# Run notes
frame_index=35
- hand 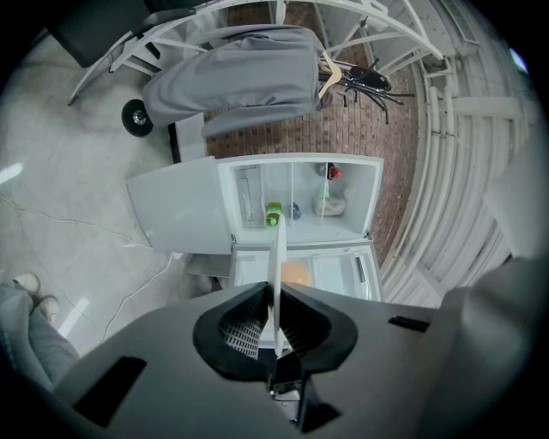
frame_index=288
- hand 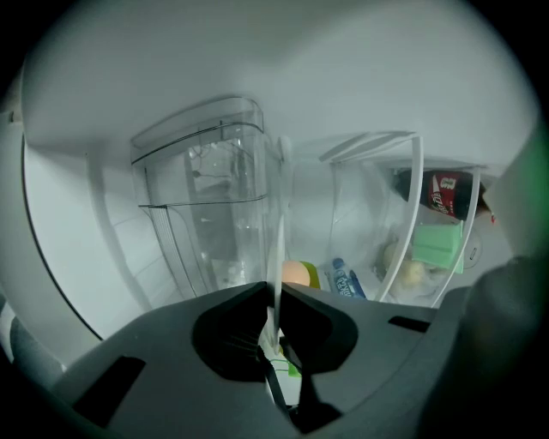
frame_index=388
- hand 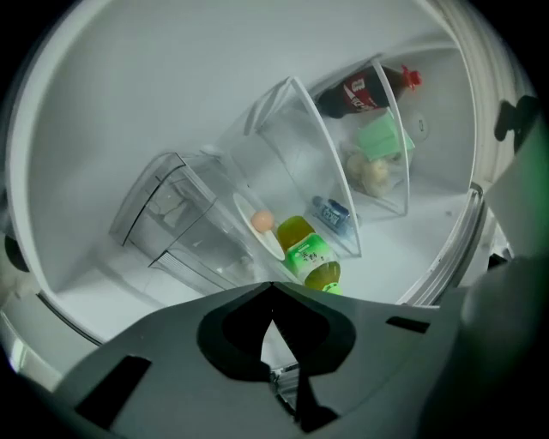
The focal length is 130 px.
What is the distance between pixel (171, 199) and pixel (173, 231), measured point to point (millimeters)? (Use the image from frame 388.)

about 40 millimeters

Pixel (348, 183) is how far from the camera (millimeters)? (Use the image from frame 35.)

about 779 millimeters

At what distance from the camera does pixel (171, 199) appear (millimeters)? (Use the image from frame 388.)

about 113 millimeters

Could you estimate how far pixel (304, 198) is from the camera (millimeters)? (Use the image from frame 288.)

about 382 millimeters

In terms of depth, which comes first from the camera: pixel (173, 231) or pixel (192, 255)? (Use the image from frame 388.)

pixel (173, 231)

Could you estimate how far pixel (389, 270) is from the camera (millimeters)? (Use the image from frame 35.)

about 1497 millimeters

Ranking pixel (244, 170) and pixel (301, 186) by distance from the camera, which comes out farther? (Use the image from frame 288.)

pixel (301, 186)

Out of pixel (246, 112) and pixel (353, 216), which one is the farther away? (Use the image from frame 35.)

pixel (353, 216)

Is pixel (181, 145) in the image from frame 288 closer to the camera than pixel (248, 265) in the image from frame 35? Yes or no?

yes

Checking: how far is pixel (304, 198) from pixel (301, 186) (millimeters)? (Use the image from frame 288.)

about 37 millimeters

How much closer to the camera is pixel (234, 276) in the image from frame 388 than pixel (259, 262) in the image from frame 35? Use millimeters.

441 millimeters

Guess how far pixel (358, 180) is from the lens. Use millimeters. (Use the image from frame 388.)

about 415 millimeters

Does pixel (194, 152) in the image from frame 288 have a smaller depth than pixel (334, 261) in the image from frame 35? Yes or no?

yes

